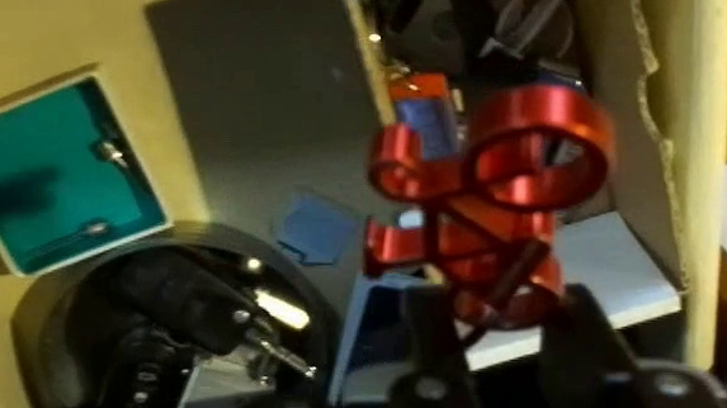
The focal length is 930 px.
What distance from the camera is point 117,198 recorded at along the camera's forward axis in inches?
15.23

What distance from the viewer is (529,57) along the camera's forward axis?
14.12 inches

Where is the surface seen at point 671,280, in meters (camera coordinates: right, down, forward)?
(0.113, 0.029, 0.347)

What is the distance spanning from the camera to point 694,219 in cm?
33.6

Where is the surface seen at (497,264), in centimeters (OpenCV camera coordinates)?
(2.3, 1.0, 16.1)

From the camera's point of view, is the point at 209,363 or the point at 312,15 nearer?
the point at 312,15

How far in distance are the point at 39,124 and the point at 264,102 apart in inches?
3.53

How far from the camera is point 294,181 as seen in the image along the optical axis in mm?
395

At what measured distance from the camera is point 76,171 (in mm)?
378

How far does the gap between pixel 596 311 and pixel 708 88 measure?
0.188 meters

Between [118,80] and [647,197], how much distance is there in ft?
0.684

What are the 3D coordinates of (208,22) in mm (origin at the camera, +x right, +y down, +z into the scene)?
(-60, -71, 364)

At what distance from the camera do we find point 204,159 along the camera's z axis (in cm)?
38.7

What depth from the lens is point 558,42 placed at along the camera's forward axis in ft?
1.180

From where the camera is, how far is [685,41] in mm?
314

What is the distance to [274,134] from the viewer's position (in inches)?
15.17

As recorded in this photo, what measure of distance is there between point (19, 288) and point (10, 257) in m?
0.028

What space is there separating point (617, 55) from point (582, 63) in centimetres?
3.7
